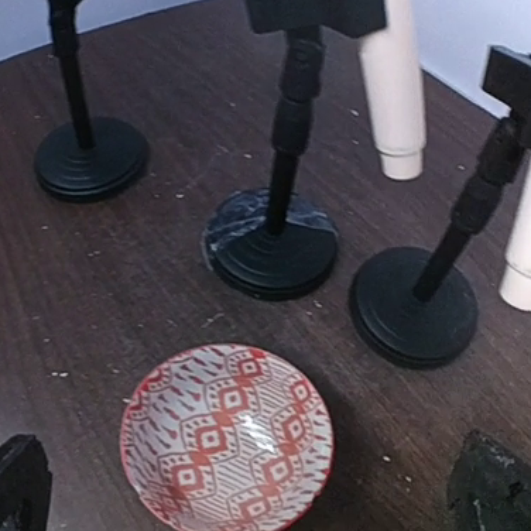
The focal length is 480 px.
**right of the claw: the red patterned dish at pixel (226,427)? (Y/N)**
N.

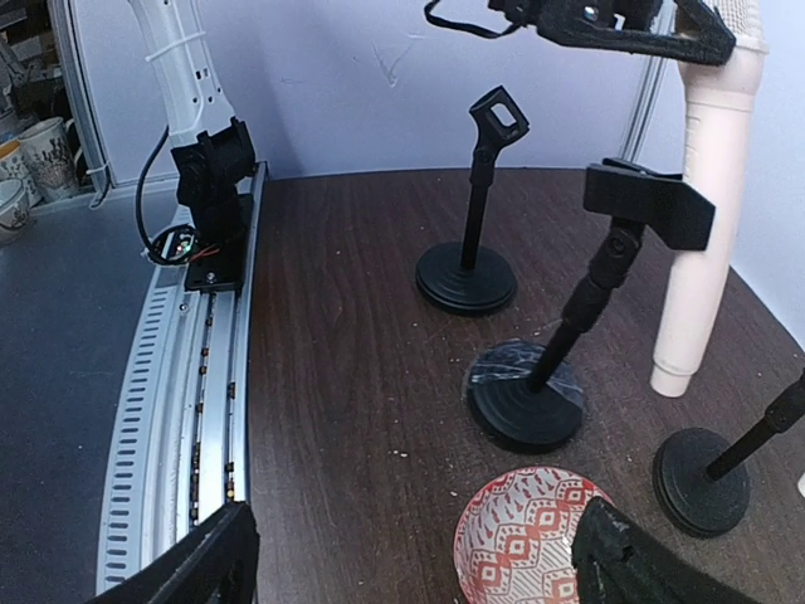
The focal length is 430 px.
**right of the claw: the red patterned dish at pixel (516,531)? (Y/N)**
Y.

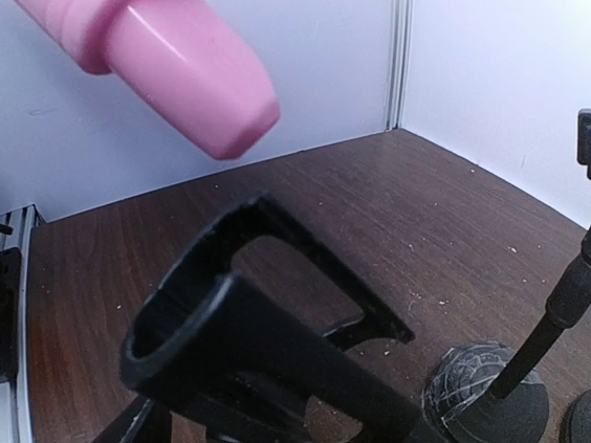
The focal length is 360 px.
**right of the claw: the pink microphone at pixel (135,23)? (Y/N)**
N.

